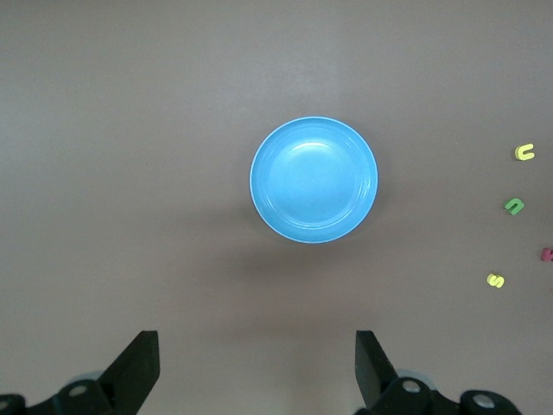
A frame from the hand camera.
How far is the blue plate seen at (x=314, y=175) from where the picture was taken? Use m.
Answer: 0.533 meters, roughly.
How wide must the gripper open to fit around the blue plate seen at (x=314, y=175)? Use m.
Answer: That'd be about 0.196 meters.
